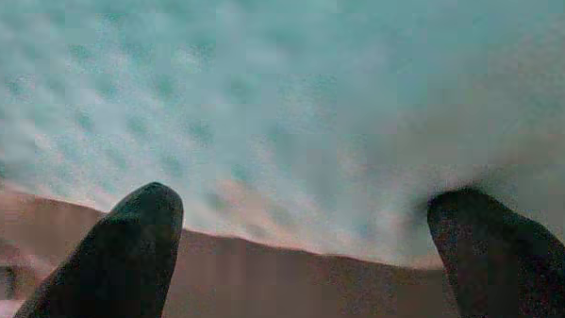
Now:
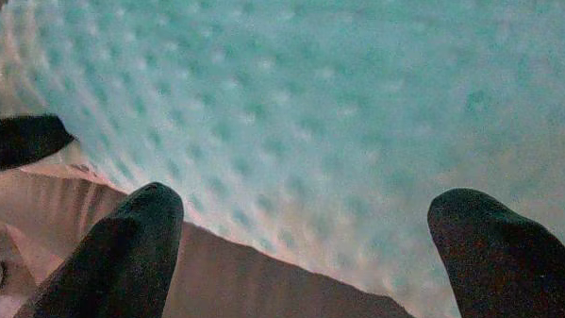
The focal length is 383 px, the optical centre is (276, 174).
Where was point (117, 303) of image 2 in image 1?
on the gripper
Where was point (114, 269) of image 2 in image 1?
on the gripper
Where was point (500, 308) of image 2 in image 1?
on the gripper
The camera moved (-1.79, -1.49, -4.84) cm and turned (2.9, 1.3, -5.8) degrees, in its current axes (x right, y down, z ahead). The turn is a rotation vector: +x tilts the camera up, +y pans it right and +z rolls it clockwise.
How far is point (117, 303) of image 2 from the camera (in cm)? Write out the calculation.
Match in image 1: it moves with the camera, so can't triangulate
Depth by eye: about 6.2 cm
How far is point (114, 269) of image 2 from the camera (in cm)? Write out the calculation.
Match in image 1: it moves with the camera, so can't triangulate
Depth by eye: about 6.5 cm
